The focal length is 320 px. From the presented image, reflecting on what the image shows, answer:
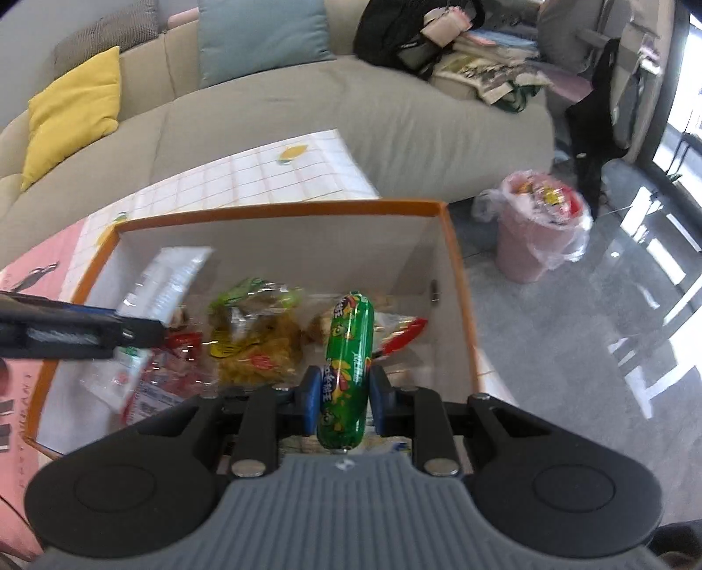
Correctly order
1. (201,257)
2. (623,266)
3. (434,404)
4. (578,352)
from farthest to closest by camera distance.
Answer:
(623,266)
(578,352)
(201,257)
(434,404)

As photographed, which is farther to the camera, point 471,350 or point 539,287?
point 539,287

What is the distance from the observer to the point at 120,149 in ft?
2.117

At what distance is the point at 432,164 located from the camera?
2.251ft

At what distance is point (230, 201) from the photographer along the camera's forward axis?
1.439 feet

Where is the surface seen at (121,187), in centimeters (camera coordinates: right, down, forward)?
(-46.5, -22.1, 54.1)

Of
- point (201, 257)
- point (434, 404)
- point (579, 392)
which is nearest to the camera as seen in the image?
point (434, 404)

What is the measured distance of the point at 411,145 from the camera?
652 millimetres

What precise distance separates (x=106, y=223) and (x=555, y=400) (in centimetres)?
98.0

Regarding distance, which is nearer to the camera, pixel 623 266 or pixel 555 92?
pixel 555 92

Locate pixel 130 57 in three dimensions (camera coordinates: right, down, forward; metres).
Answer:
(-0.778, -0.860, 0.759)

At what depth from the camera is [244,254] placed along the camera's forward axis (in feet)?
0.893

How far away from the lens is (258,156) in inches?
20.28

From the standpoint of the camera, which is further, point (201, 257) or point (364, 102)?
point (364, 102)

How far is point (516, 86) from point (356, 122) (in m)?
0.448

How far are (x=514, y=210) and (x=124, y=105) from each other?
127.7cm

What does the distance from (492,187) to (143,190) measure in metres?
0.795

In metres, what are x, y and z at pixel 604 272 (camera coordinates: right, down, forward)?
(0.832, -0.069, 0.814)

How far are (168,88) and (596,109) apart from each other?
56.02 inches

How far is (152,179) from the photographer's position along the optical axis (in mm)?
546

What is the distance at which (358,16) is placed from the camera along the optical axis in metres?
0.868

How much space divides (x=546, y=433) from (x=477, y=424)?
0.021 meters

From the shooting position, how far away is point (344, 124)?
1.968ft
